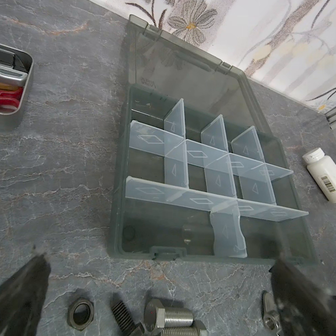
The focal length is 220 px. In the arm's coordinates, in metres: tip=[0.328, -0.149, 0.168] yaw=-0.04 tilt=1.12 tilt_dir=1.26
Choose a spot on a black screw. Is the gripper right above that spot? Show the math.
Black screw: at (124, 317)
Where the gripper would land: (74, 282)
Offset right in the image ≈ 0.047 m
Offset up in the image ≈ -0.025 m
Image right, in the arm's axes = (cos(yaw), sin(yaw)) = (cos(-0.04), sin(-0.04)) = (0.999, -0.040)
Image up, in the arm's axes = (-sin(yaw), cos(yaw)) = (0.040, 0.999)
Move = offset right × image right + offset up × image up = 0.047 × (0.999, -0.040) + (-0.025) × (0.040, 0.999) = (0.046, -0.027) m
New position = tip + move = (0.328, -0.149) + (0.046, -0.027) = (0.374, -0.176) m
Length of the move = √(0.046² + (-0.027)²) = 0.053 m
Lined up (within 0.02 m)? 0.053 ≥ 0.02, so no
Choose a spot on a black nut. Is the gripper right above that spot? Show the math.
Black nut: at (79, 314)
Where the gripper would land: (74, 282)
Offset right in the image ≈ 0.008 m
Offset up in the image ≈ -0.023 m
Image right, in the arm's axes = (cos(yaw), sin(yaw)) = (cos(-0.04), sin(-0.04)) = (0.999, -0.040)
Image up, in the arm's axes = (-sin(yaw), cos(yaw)) = (0.040, 0.999)
Move = offset right × image right + offset up × image up = 0.008 × (0.999, -0.040) + (-0.023) × (0.040, 0.999) = (0.007, -0.023) m
New position = tip + move = (0.328, -0.149) + (0.007, -0.023) = (0.335, -0.172) m
Length of the move = √(0.007² + (-0.023)²) = 0.024 m
Lined up (within 0.02 m)? 0.024 ≥ 0.02, so no
